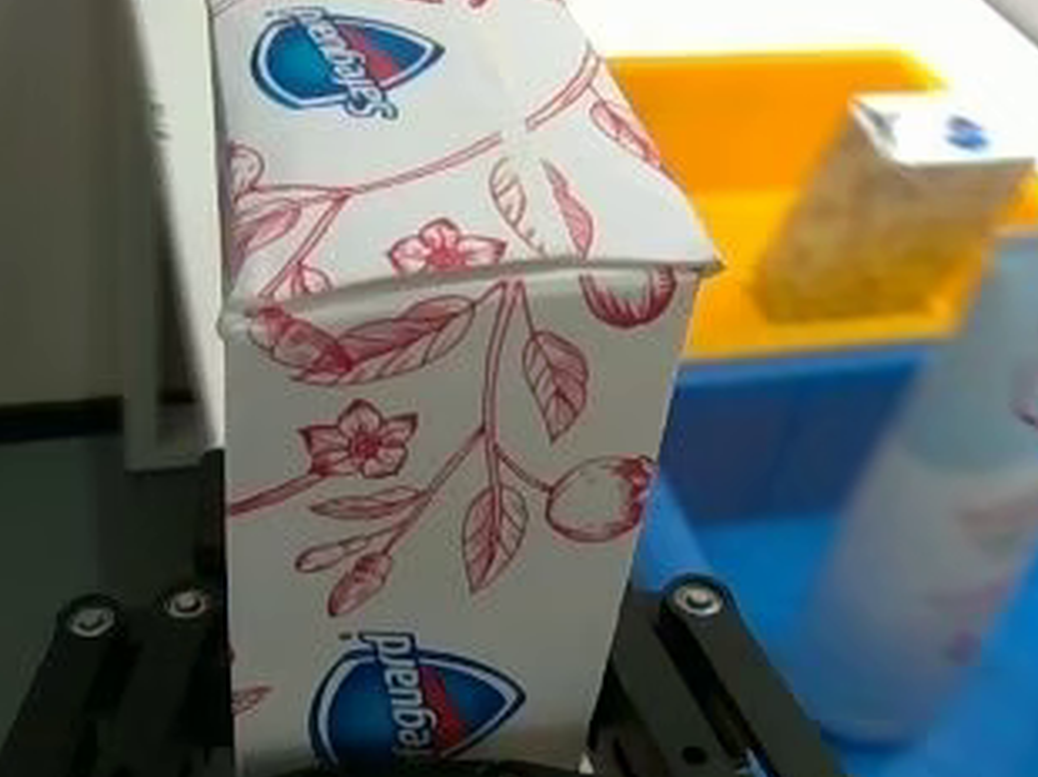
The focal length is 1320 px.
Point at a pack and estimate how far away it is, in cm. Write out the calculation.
Location: (426, 326)
Opposite edges: (225, 353), (687, 337)
Size in the image = √((687 − 225)² + (353 − 337)²) = 462 px
Physical size ≈ 3.5 cm
Distance = focal length × physical size / size in the image = 1320 × 3.5 / 462 = 10.0 cm
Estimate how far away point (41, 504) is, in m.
1.273
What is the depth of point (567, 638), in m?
0.121
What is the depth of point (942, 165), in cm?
42.9
